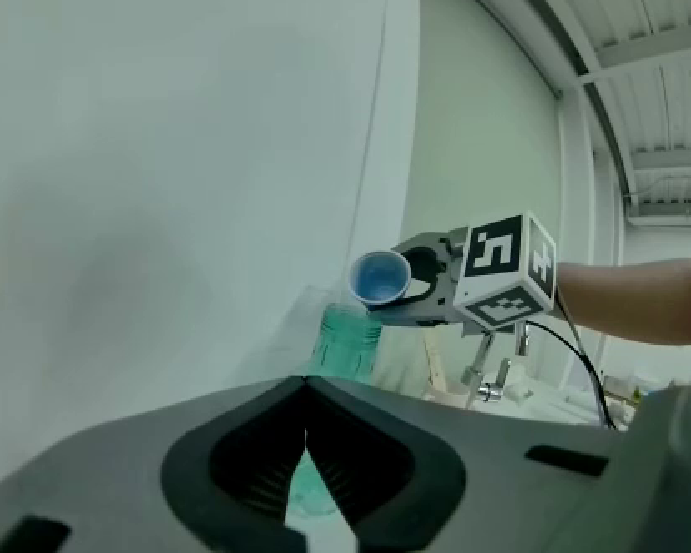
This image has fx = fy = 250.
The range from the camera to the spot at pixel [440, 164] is 70 centimetres.
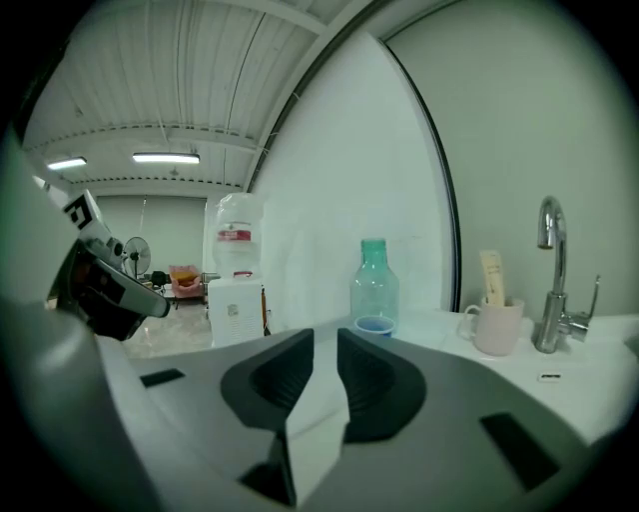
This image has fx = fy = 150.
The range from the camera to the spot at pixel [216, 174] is 287 centimetres.
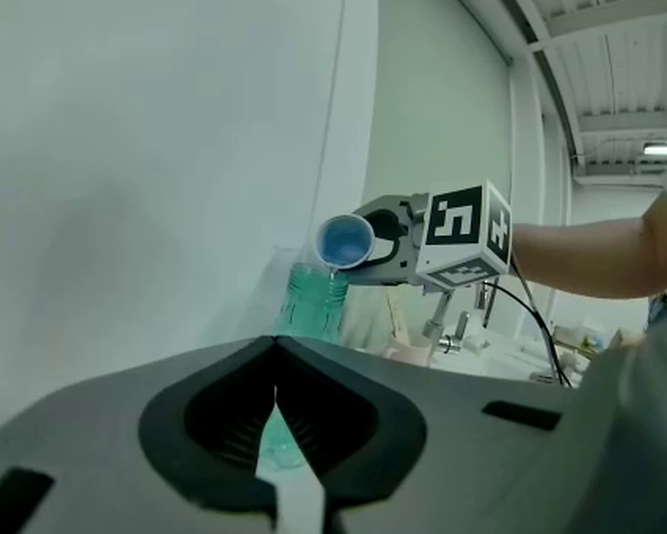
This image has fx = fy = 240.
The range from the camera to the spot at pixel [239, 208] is 29 centimetres.
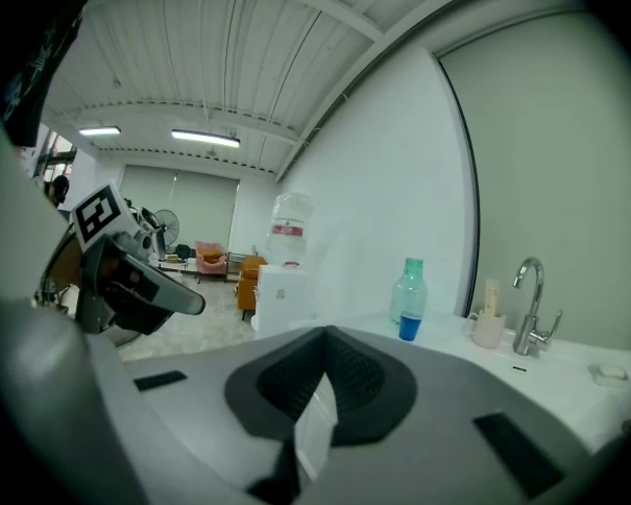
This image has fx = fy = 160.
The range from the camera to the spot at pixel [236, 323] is 168 centimetres.
